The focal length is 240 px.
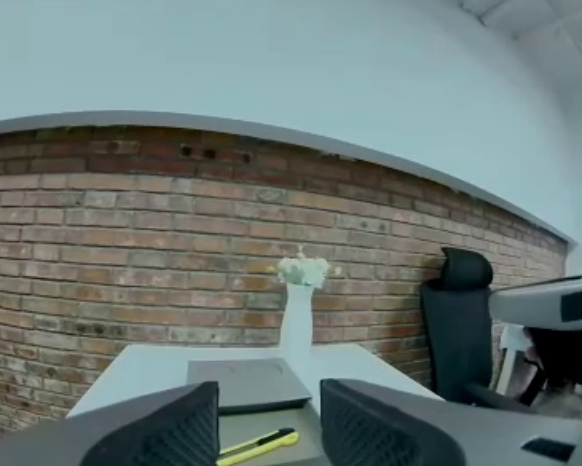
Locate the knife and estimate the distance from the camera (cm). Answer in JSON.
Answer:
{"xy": [257, 449], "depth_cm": 26.5}

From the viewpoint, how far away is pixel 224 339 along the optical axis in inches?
26.84

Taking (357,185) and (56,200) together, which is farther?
(357,185)

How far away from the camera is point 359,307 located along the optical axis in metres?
0.837

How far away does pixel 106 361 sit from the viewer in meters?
0.556

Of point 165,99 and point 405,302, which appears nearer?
point 165,99

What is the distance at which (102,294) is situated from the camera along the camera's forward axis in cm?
58.0

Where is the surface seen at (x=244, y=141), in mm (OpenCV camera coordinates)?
(-145, -300, 758)

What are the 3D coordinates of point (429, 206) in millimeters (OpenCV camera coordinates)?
(596, -124, 981)

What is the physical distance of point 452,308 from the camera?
2.698 feet

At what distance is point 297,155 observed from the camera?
81.0cm

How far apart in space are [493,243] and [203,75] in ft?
4.994

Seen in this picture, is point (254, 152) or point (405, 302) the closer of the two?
point (254, 152)

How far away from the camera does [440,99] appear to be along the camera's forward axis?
862 mm

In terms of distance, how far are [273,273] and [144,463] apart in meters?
0.707

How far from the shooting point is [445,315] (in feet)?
2.635

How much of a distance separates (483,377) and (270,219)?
1.116 metres

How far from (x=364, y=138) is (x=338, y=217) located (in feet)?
0.898
